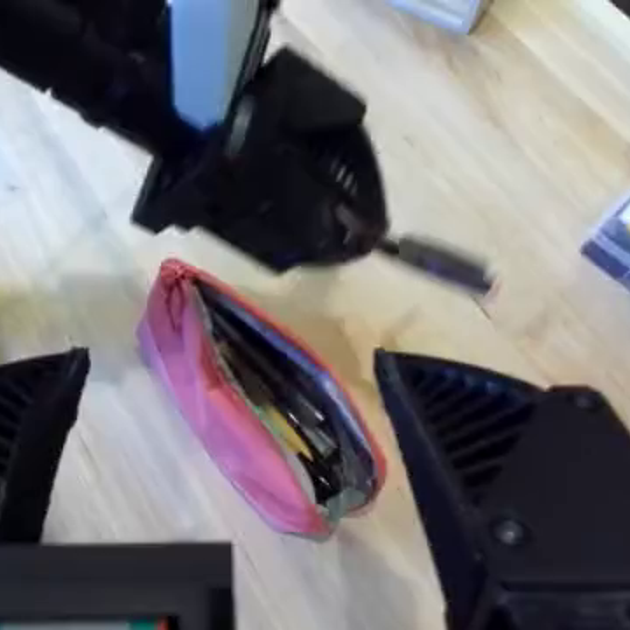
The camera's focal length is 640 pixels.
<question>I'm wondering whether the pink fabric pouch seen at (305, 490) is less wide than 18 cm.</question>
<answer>Yes.</answer>
